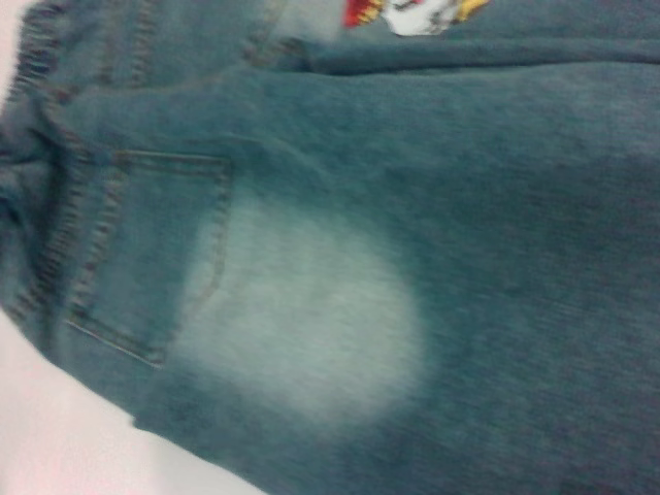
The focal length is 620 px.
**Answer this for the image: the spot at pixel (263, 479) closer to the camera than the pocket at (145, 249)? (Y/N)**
Y

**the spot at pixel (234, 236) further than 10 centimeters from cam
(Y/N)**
Y

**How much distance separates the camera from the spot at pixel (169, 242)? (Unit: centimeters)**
34.6 centimeters

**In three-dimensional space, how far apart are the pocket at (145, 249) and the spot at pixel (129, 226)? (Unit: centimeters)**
2.4 centimeters

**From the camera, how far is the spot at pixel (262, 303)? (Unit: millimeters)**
296 millimeters

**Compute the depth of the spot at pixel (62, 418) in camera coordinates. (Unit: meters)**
0.377 meters

